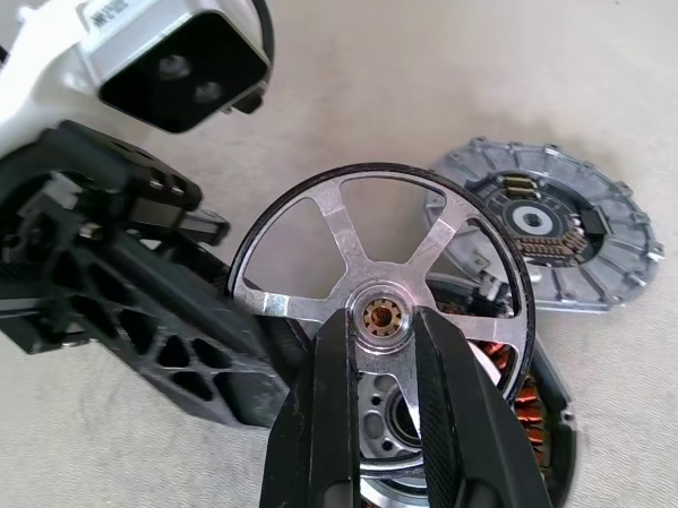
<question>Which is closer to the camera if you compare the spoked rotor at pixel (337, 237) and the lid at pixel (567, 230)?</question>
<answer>The spoked rotor</answer>
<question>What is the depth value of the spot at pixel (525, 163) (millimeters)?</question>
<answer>Around 193 mm</answer>
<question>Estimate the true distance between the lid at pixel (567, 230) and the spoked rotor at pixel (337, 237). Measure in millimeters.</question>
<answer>Around 112 mm</answer>
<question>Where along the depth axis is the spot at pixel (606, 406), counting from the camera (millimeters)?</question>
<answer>Around 158 mm</answer>
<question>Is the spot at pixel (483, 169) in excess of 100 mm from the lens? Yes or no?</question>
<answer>Yes</answer>
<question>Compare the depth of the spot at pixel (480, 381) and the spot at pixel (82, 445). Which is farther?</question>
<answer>The spot at pixel (82, 445)</answer>
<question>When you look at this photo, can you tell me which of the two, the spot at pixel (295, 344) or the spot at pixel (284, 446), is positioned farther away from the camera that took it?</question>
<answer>The spot at pixel (295, 344)</answer>
